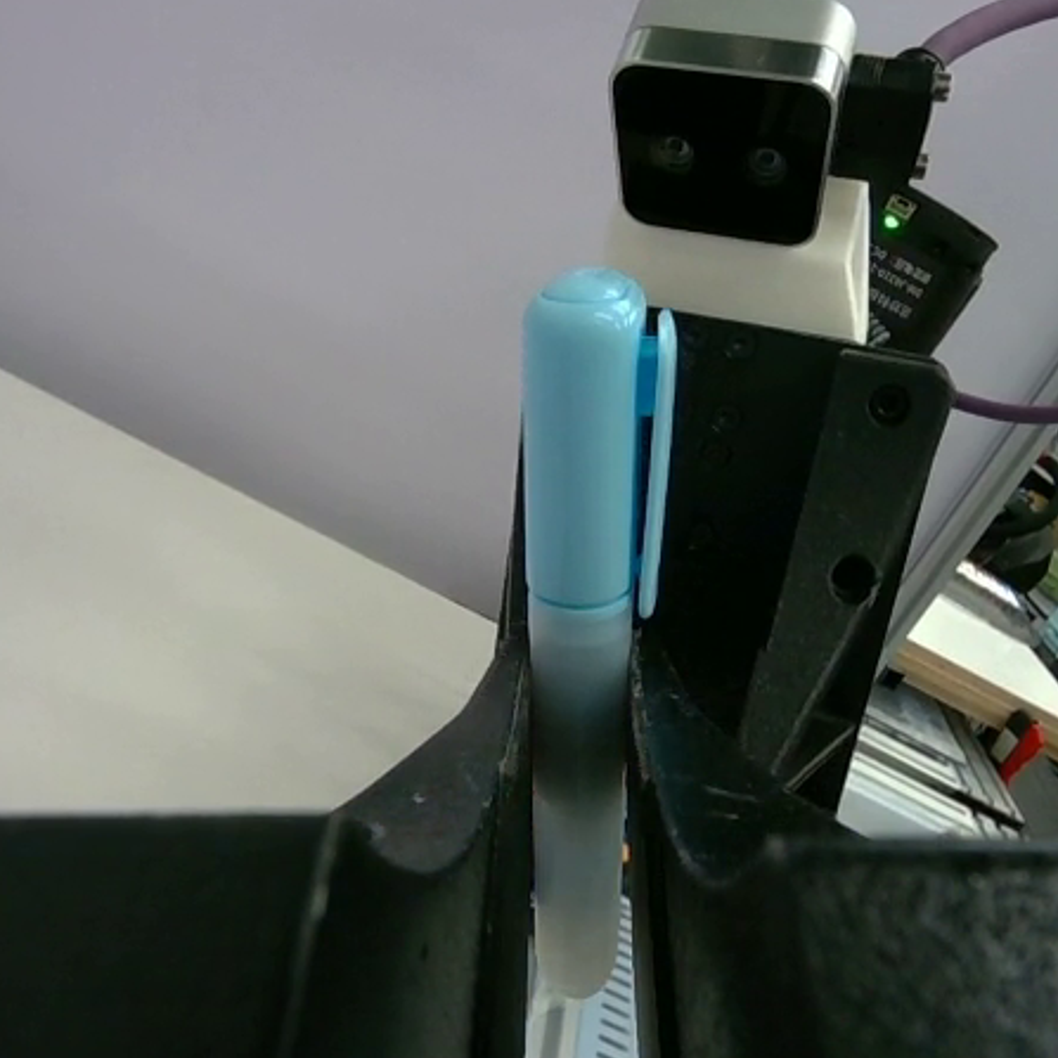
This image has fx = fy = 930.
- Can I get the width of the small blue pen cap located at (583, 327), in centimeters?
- Around 1.4cm, I'd say.
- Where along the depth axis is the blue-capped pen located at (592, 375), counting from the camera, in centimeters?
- It's roughly 10.5cm from the lens.
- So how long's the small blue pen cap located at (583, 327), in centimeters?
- That's around 4.2cm.
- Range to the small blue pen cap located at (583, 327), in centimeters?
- Its depth is about 10.2cm.
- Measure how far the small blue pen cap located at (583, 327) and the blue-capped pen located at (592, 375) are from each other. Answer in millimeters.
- The distance is about 6mm.
